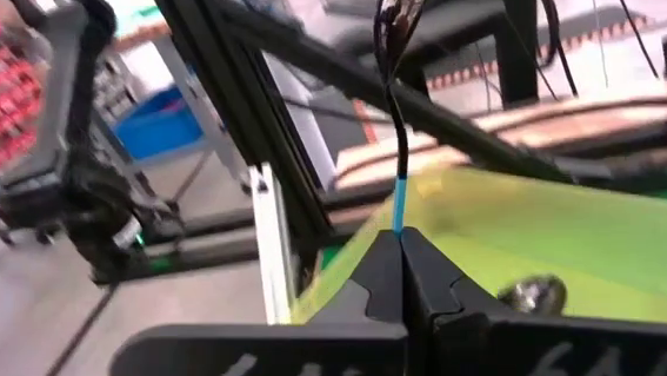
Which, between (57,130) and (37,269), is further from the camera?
(37,269)

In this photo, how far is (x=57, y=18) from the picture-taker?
487 millimetres

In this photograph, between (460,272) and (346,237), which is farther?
(346,237)

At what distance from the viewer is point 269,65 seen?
30.1 centimetres

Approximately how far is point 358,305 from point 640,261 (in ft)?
0.802

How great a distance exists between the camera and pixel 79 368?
163.3 centimetres

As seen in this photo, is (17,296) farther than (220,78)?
Yes

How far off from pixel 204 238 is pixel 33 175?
6.83 inches

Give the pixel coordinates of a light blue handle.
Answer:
(400, 202)

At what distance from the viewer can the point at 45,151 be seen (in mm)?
387

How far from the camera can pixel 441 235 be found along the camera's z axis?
1.062 ft

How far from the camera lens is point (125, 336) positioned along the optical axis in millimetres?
1689

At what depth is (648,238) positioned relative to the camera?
0.212 metres

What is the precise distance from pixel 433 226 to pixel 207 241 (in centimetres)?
26.1

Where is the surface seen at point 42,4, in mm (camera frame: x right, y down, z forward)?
(-370, -234, 495)

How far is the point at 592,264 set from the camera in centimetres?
24.8

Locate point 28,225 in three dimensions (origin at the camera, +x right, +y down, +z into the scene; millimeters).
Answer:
(-306, 38, 394)

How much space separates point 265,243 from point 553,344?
29.0 cm
